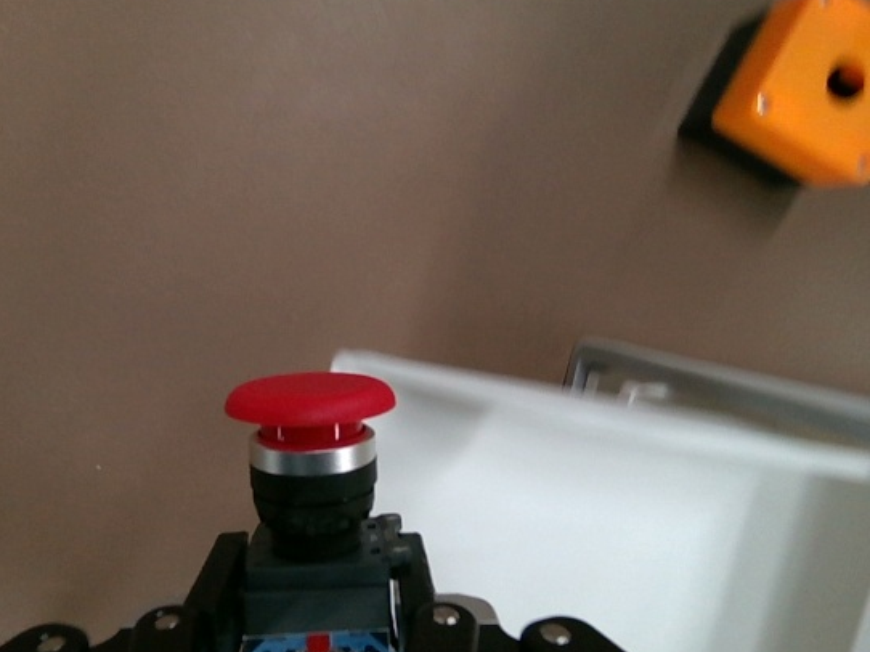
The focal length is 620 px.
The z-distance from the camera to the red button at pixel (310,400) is 138 millimetres.
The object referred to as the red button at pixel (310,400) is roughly 37 millimetres long.
